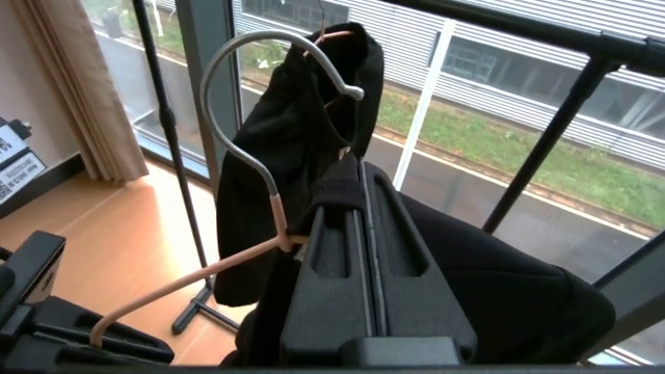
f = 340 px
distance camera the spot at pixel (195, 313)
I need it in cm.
124.1 centimeters

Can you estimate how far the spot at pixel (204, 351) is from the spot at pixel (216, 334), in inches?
2.7 inches

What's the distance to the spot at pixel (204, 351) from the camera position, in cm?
115.9 centimeters

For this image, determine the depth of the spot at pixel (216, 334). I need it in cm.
120.3 centimeters

